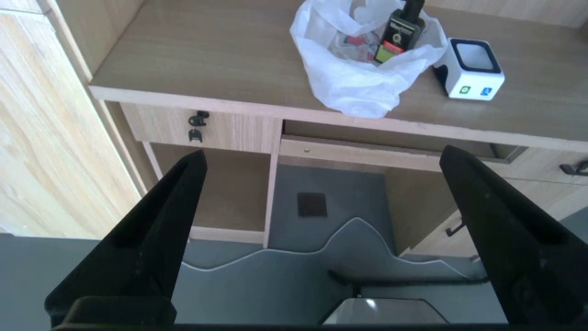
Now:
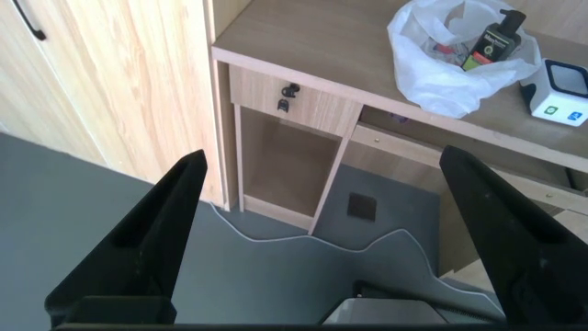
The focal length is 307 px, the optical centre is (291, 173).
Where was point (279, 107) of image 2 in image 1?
[191, 137]
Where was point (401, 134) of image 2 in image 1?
[329, 139]
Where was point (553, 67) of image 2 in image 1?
[458, 46]
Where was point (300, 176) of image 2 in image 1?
[242, 191]
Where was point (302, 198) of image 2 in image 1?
[248, 214]
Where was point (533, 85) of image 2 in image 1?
[444, 67]
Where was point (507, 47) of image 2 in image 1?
[414, 33]
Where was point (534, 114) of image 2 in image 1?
[450, 96]
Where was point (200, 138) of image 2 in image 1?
[114, 183]
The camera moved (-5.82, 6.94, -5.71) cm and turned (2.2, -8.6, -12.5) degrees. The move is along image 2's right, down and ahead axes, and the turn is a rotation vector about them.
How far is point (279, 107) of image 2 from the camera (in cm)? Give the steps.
In image 1: (191, 137)
Lens distortion: small
With the camera's turn undone = (191, 137) rotated by (-2.2, 8.6, 12.5) degrees = (248, 135)
Parallax in x = 248 - 279 = -31 px
Pixels from centre = 248 - 291 = -43 px
Depth = (focal length * move right - pixels from centre * move ahead) / parallax = (307 * (-5.82) - (-43) * (-5.71)) / (-31) = (-1786.74 - 245.53) / (-31) = -2032.27 / (-31) = 65.6 cm
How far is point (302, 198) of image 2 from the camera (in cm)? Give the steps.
In image 1: (248, 214)
Lens distortion: small
With the camera's turn undone = (248, 214) rotated by (-2.2, 8.6, 12.5) degrees = (285, 220)
Parallax in y = 220 - 198 = 22 px
Pixels from centre = 220 - 173 = 47 px
Depth = (focal length * move down - pixels from centre * move ahead) / parallax = (307 * 6.94 - 47 * (-5.71)) / 22 = (2130.58 - (-268.37)) / 22 = 2398.95 / 22 = 109.0 cm
